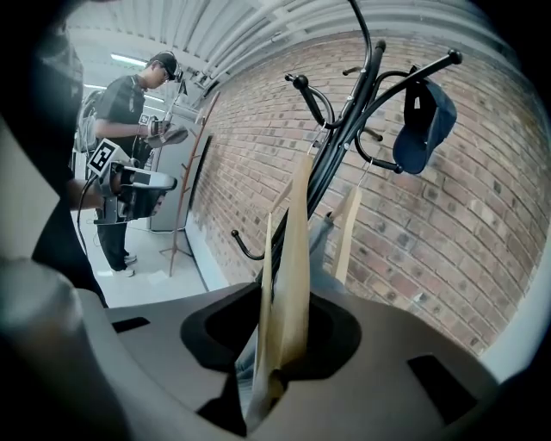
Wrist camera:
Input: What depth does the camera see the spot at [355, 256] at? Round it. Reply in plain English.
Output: It's about 42 centimetres away.
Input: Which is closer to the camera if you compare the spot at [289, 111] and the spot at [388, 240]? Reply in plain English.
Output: The spot at [388, 240] is nearer the lens.
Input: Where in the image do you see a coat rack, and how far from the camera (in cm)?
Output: [344, 147], 20 centimetres
